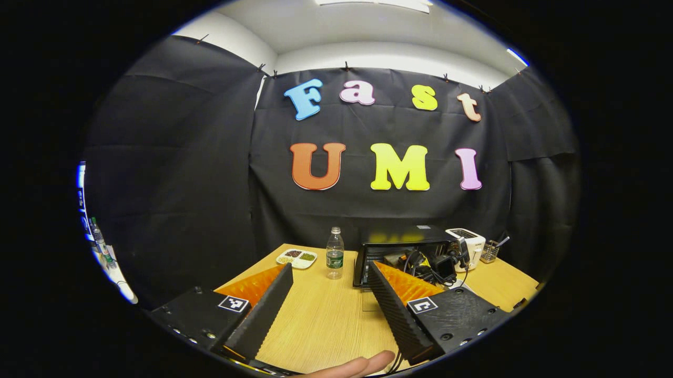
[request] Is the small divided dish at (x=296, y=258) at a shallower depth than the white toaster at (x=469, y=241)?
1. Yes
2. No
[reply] 2. No
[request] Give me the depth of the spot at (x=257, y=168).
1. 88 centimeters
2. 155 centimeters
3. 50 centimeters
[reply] 1. 88 centimeters
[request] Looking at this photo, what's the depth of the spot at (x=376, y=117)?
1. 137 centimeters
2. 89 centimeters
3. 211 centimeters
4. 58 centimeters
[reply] 2. 89 centimeters
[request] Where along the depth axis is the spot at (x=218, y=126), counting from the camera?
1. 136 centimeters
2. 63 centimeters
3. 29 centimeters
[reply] 2. 63 centimeters
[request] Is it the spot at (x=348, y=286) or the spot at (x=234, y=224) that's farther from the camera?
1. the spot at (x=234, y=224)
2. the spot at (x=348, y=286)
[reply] 1. the spot at (x=234, y=224)
